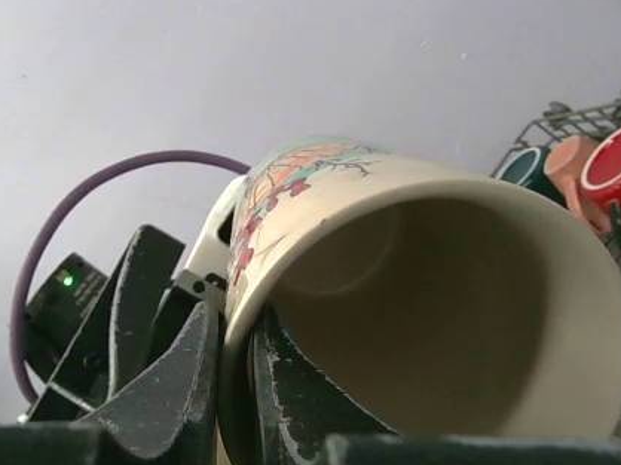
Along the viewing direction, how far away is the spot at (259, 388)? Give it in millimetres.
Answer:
92 millimetres, roughly.
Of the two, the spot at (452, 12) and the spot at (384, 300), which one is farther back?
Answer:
The spot at (452, 12) is the farther one.
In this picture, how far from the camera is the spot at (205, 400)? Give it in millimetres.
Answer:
Its depth is about 85 millimetres.
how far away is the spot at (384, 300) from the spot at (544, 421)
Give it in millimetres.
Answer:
approx 71 millimetres
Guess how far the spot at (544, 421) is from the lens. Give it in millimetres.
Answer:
Looks like 155 millimetres.
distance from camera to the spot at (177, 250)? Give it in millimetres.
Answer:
Its depth is about 250 millimetres.
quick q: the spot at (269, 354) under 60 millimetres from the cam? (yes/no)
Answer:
No.
